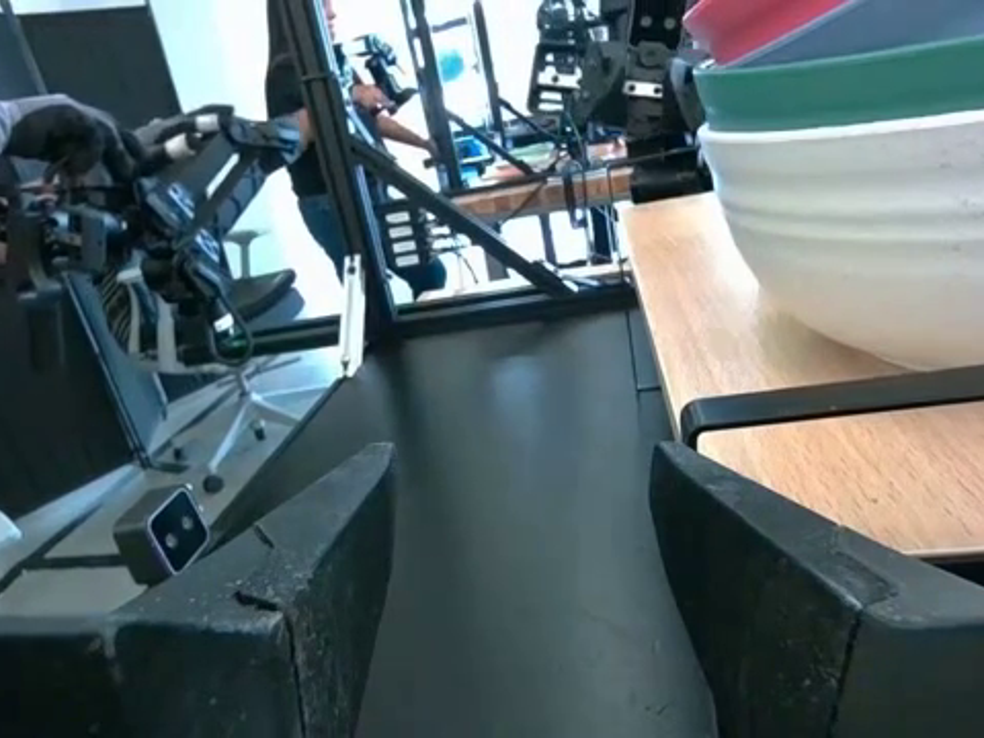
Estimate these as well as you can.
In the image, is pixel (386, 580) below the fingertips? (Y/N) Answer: Y
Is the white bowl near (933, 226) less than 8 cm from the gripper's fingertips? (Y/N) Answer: N
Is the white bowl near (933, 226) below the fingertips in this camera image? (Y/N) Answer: N
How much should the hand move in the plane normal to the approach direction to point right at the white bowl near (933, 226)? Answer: 9.7 cm right; 3.3 cm up
